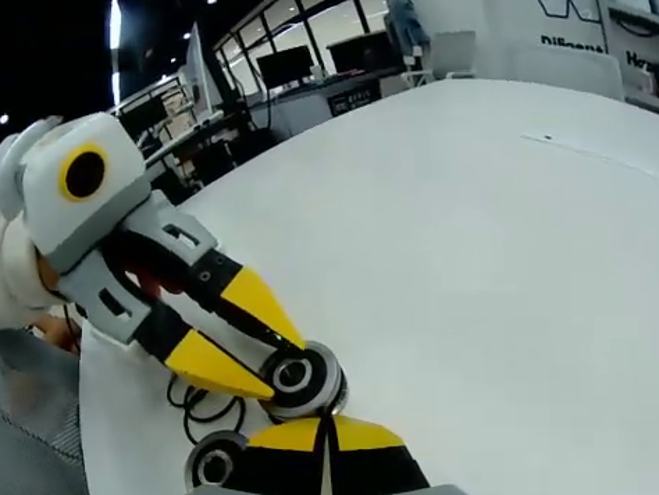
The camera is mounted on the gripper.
[request] What depth would a depth sensor at the camera report for pixel 406,218 in inches? Answer in JSON.
[reply] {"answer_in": 9.0}
[request] Report the depth value at pixel 485,52. Report lengths in inches. Answer in JSON.
[reply] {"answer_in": 59.6}
[request] Which one is more distant from the lens: pixel 100,306 or pixel 359,28? Answer in JSON.
[reply] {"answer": "pixel 359,28"}
[request] I'd like the distance from the camera to pixel 474,294. Report lengths in inches. Answer in JSON.
[reply] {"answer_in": 5.9}
[request] Is pixel 360,214 less than 4.7 inches from the camera? Answer in JSON.
[reply] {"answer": false}
[request] How far apart are pixel 100,306 and pixel 359,28 in real space, point to point in inches? Answer in JSON.
[reply] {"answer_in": 156.5}
